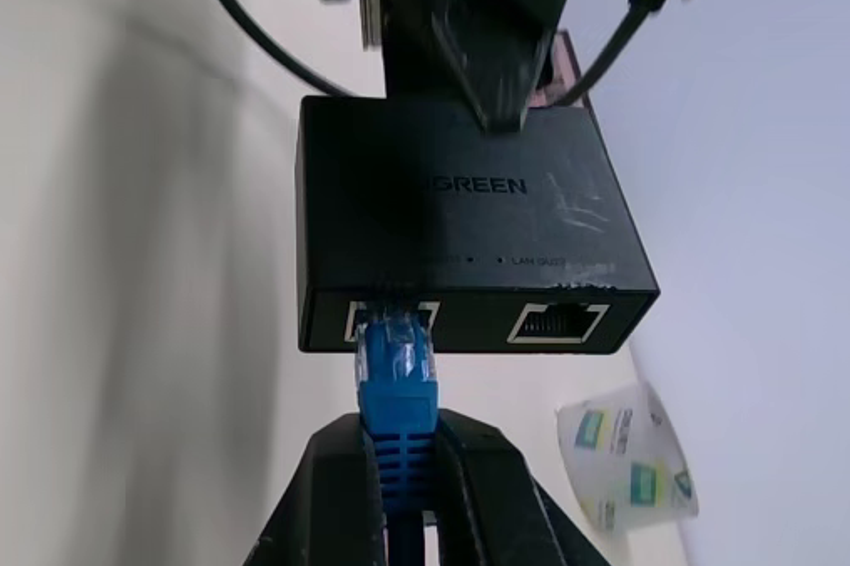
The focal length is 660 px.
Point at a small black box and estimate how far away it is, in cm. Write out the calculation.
Pixel: (497, 231)
Opposite edges: (297, 224), (634, 228)
Span in pixels = √((634 - 297)² + (228 - 224)²) = 337 px
Real span ≈ 6.0 cm
Depth = focal length × real span / span in pixels = 660 × 6.0 / 337 = 11.8 cm
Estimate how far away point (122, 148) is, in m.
0.199
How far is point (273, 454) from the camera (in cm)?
20.3
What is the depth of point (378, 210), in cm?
11.4
